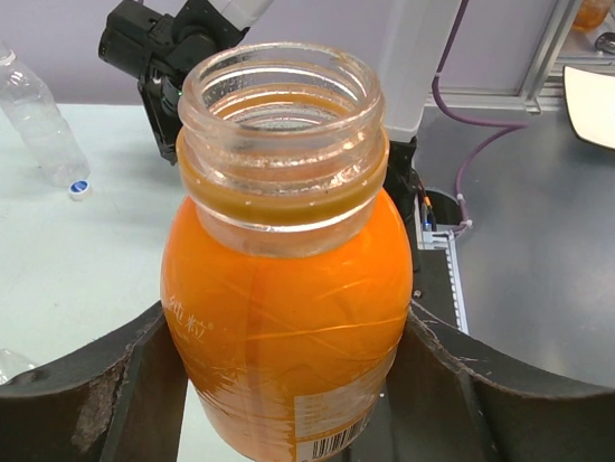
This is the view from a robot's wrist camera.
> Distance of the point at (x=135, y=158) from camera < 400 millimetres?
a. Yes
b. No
b.
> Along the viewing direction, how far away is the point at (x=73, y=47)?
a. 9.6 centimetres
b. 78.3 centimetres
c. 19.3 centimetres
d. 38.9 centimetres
b.
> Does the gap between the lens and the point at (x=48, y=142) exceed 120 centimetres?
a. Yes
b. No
b.
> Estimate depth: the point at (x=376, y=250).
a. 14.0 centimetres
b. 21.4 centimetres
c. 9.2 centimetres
c.
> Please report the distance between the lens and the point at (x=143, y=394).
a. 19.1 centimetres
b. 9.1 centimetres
b.
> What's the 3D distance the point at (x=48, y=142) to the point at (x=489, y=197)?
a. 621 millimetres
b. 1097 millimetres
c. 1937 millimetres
a.
